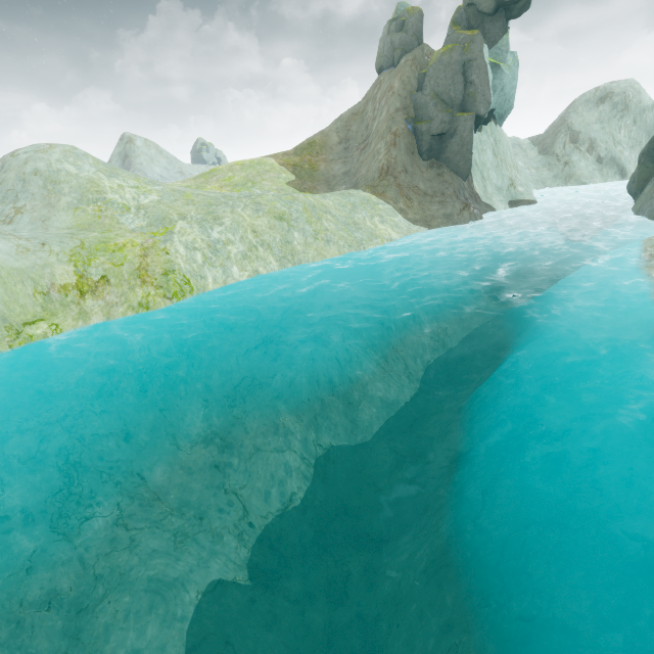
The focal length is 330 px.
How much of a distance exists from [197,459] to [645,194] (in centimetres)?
3339

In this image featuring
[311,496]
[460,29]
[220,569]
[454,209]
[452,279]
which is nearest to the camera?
[220,569]

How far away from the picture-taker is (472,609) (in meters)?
7.29

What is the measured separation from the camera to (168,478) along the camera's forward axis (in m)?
11.8

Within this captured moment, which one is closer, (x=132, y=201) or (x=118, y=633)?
(x=118, y=633)

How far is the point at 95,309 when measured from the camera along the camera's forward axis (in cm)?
1438

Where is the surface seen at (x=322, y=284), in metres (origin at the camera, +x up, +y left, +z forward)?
(2.51, 0.27, 19.38)

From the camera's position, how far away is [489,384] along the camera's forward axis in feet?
41.2

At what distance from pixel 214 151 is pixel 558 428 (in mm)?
78519

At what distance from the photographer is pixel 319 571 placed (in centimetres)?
1170

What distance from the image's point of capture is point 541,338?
1245cm

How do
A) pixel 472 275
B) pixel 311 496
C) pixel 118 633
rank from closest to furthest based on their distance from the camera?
pixel 118 633, pixel 311 496, pixel 472 275

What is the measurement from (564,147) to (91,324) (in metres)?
62.5

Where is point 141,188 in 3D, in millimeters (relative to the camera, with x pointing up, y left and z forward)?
(8495, 11379, 20062)

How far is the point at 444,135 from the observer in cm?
2877

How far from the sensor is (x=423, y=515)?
438 inches

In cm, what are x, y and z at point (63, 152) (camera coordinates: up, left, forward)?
(1025, 1548, 1923)

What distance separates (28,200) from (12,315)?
8.77m

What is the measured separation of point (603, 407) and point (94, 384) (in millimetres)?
16283

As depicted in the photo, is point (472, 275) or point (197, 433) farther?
point (472, 275)

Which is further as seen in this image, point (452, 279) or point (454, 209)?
point (454, 209)

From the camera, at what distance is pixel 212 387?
14094mm

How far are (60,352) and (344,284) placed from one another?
545 inches
